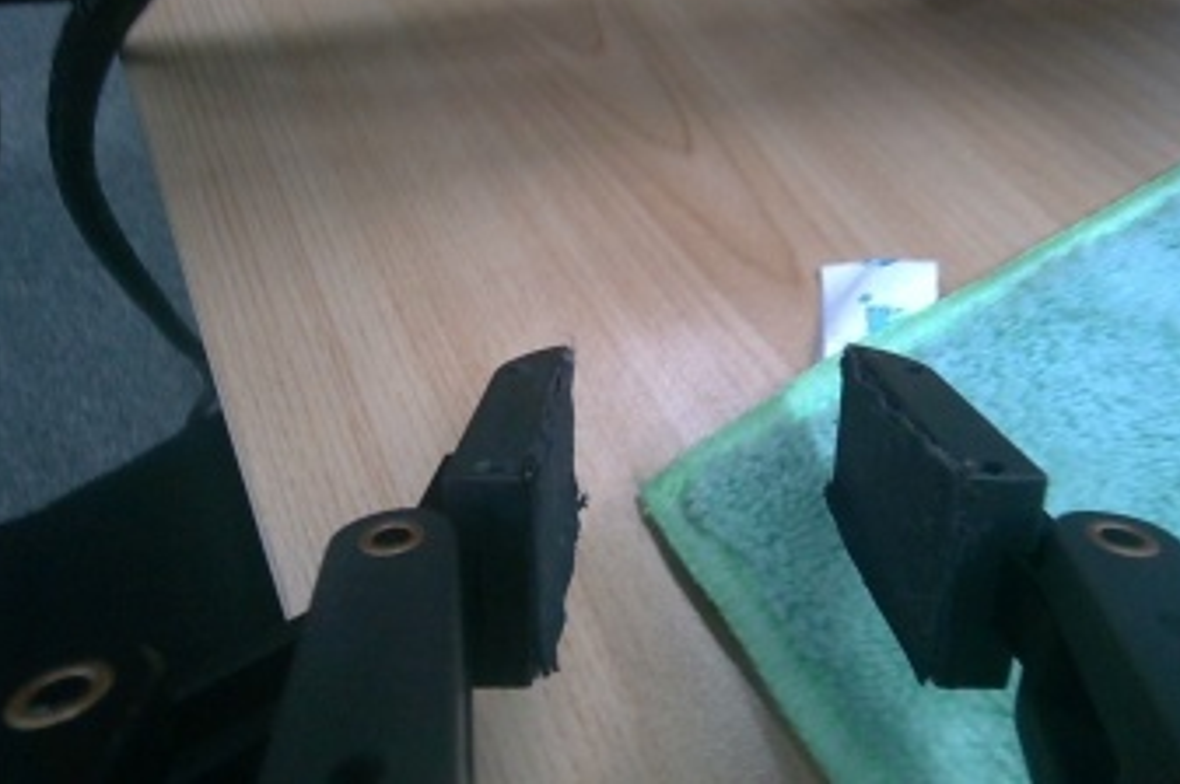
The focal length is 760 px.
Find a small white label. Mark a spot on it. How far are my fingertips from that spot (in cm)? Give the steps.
Where the fingertips would meet: at (703, 407), depth ≈ 11.2 cm
Small white label: at (880, 295), depth ≈ 14.0 cm
Forward = object depth - fingertip depth = 14.0 - 11.2 = 2.8 cm
Right of the fingertips ≈ 3.5 cm
Down from the fingertips ≈ -1.9 cm
Total distance = sqrt(forward^2 + right^2 + down^2) = sqrt(2.8^2 + 3.5^2 + (-1.9)^2) = 4.9 cm
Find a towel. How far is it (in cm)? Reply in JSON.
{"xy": [1167, 379], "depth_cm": 13.0}
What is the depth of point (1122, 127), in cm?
16.4
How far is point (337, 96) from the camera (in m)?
0.172
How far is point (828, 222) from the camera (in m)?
0.150
